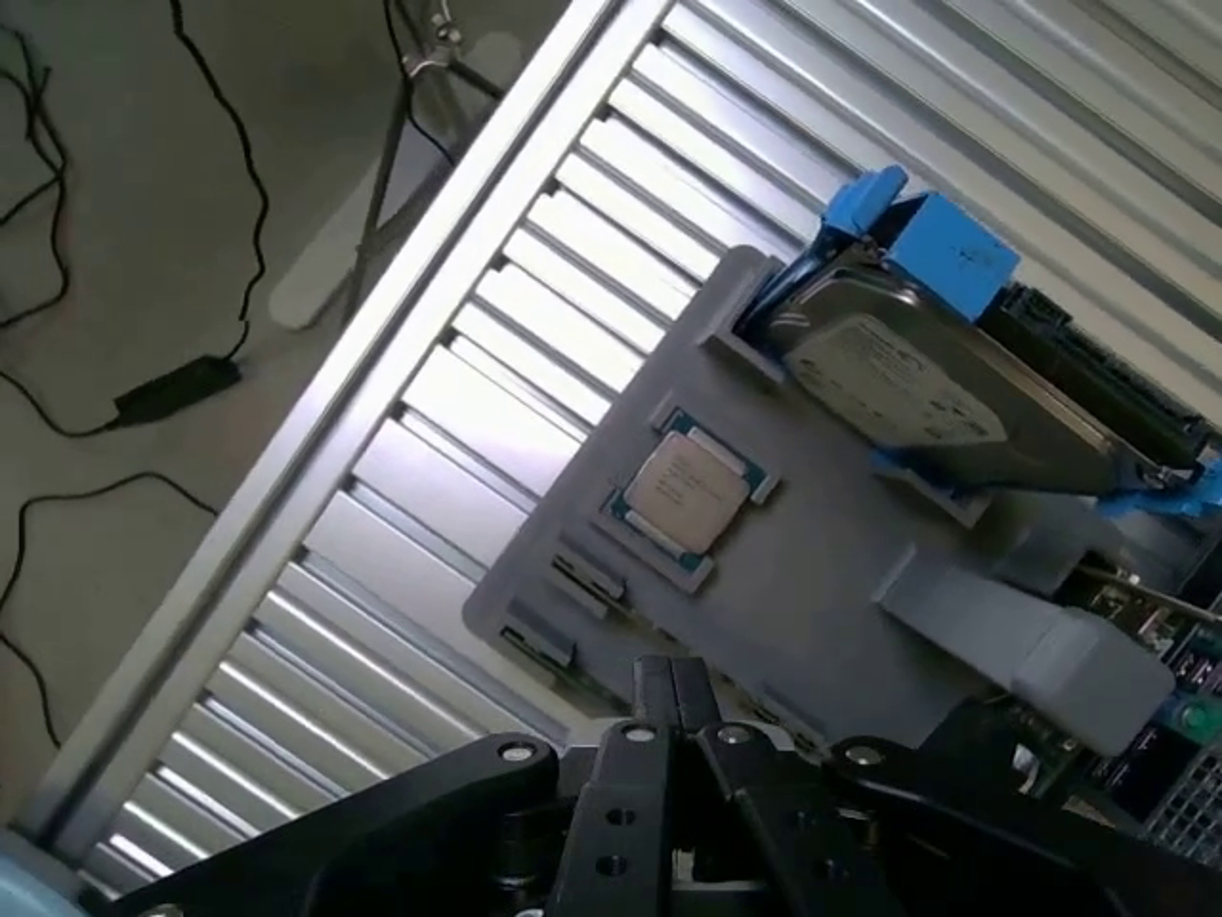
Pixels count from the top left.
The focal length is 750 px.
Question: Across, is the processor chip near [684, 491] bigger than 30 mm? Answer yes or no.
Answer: yes

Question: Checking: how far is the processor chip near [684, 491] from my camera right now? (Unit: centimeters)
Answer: 31.3 cm

